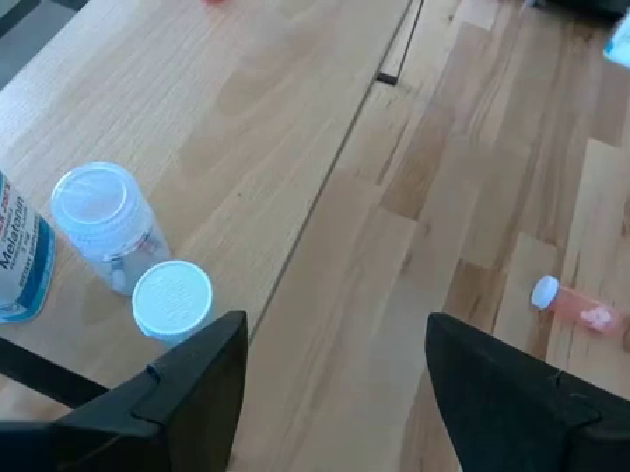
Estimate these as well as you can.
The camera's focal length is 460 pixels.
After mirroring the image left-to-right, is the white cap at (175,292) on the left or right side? right
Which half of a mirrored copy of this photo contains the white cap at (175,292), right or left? right
